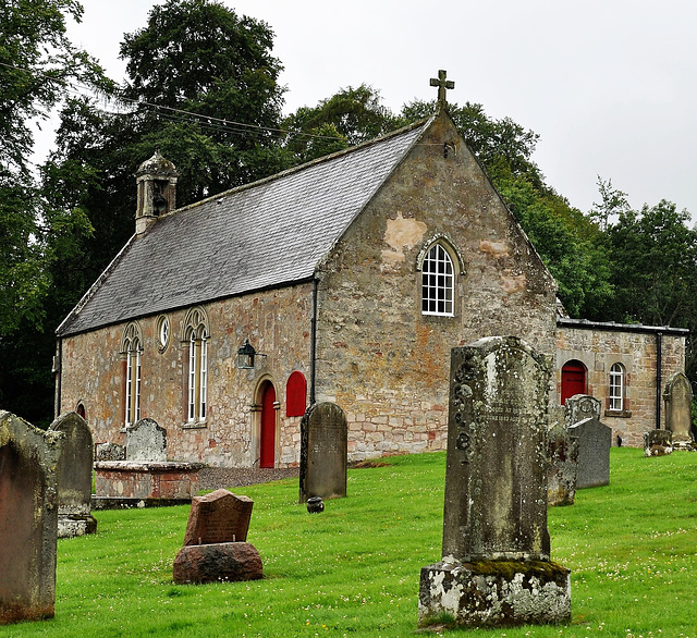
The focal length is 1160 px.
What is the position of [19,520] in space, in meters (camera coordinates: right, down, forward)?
(-3.05, 1.87, 10.76)

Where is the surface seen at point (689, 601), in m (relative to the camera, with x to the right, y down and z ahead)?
(3.15, 2.61, 10.73)

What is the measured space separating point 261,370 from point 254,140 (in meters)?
25.1

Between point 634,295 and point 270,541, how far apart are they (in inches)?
1651

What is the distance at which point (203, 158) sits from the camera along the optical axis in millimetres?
52875

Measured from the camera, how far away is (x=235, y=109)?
181ft

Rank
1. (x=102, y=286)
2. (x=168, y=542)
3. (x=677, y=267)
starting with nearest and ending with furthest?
(x=168, y=542)
(x=102, y=286)
(x=677, y=267)

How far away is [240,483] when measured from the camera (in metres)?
26.8

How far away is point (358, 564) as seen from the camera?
553 inches

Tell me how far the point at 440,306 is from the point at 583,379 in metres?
6.73

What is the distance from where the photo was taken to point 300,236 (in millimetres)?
33031

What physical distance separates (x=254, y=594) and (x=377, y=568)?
76.4 inches

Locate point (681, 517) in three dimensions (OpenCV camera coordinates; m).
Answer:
(4.68, 2.79, 16.31)

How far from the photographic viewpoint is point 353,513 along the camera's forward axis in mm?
18828

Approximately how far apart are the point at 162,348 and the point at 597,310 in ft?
78.4

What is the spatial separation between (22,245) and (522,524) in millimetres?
32062

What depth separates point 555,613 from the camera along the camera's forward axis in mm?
10281

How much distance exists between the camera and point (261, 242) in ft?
115

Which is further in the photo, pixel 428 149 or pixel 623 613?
pixel 428 149

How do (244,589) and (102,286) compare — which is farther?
(102,286)

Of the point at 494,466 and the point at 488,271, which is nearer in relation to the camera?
the point at 494,466

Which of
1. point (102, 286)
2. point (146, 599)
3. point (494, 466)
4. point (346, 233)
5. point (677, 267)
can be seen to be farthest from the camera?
point (677, 267)

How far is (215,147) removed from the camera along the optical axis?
52.8 m
